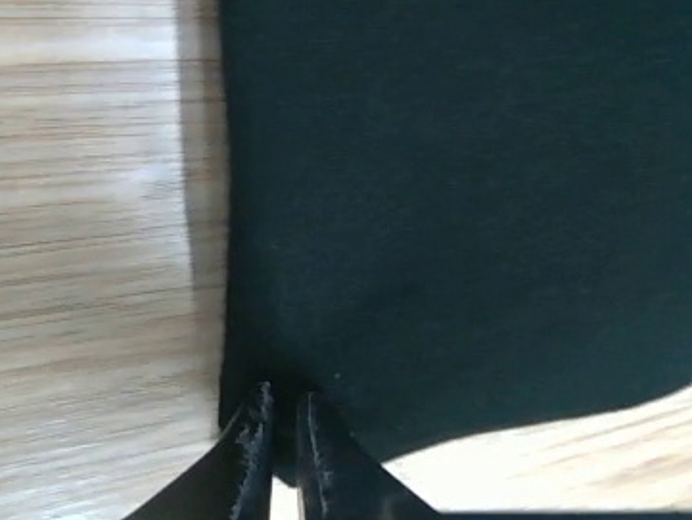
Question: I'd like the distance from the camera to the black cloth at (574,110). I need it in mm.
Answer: 149 millimeters

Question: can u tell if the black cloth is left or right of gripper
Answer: right

